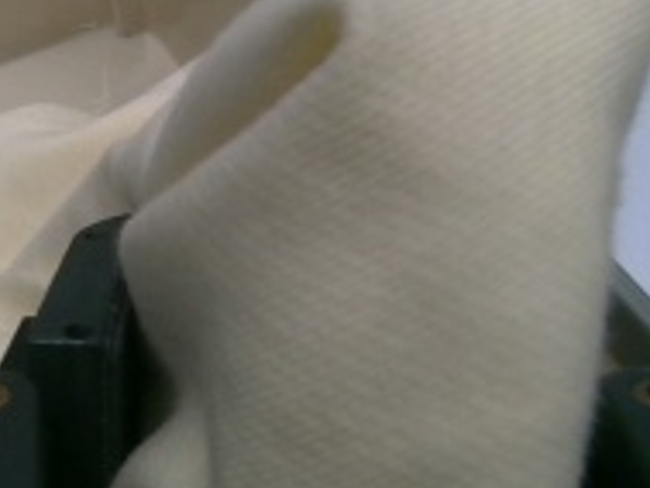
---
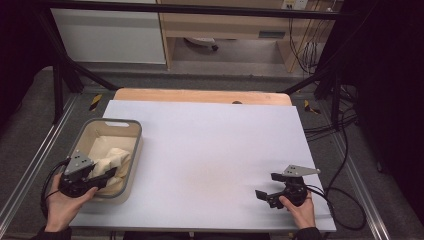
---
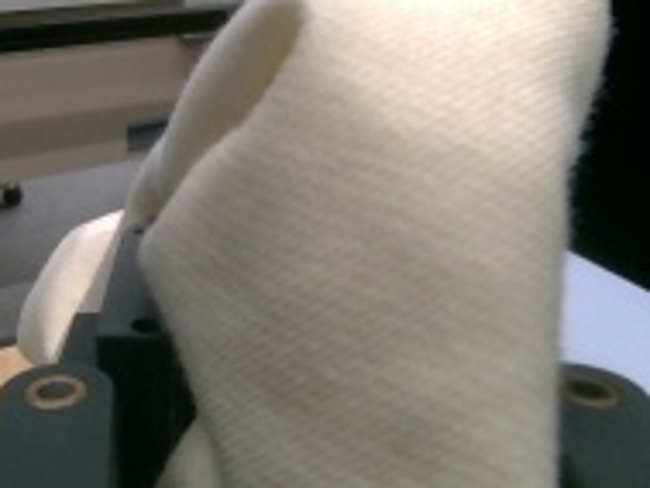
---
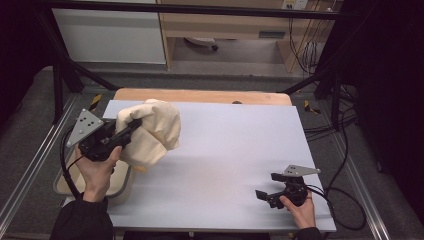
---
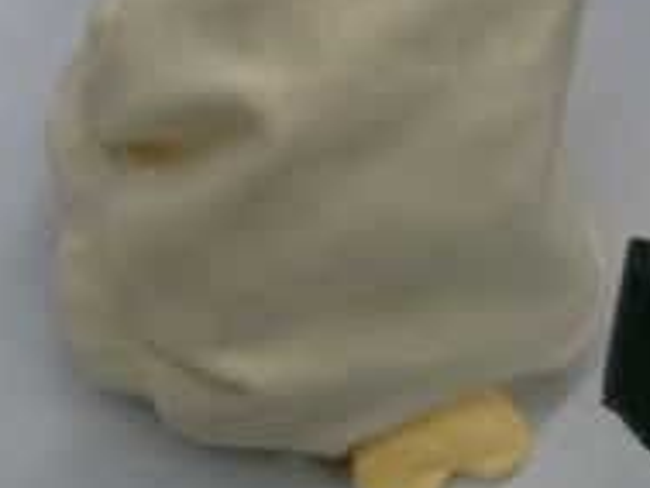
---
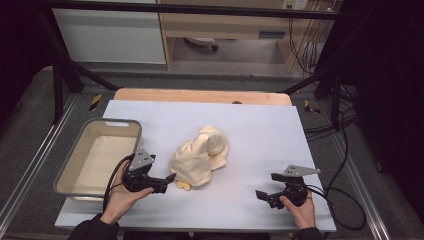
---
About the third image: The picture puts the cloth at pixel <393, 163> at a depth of sixty-one millimetres.
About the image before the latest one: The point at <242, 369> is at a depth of one hundred fifty-one millimetres.
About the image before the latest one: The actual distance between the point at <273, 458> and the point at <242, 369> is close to forty-six millimetres.
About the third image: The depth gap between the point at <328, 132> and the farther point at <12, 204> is two thousand thirty-two millimetres.
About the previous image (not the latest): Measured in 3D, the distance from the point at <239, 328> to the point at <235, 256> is seventeen millimetres.
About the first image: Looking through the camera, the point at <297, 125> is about sixty-two millimetres away.
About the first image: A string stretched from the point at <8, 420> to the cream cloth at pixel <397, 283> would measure thirty-eight millimetres.
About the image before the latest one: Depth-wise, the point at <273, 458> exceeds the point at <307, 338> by thirty-five millimetres.
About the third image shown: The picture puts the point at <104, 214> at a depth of two thousand one hundred five millimetres.
